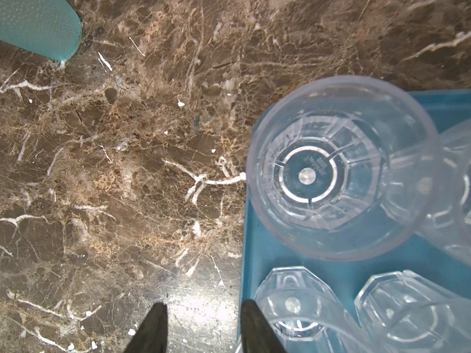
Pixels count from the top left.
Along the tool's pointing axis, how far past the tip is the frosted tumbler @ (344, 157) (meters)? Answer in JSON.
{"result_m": 0.107}
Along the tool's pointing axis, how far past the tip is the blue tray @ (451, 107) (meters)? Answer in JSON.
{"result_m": 0.107}
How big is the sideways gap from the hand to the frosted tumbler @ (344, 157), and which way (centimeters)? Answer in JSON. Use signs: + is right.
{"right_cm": 11.4}
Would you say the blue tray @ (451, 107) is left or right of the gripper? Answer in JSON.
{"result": "right"}
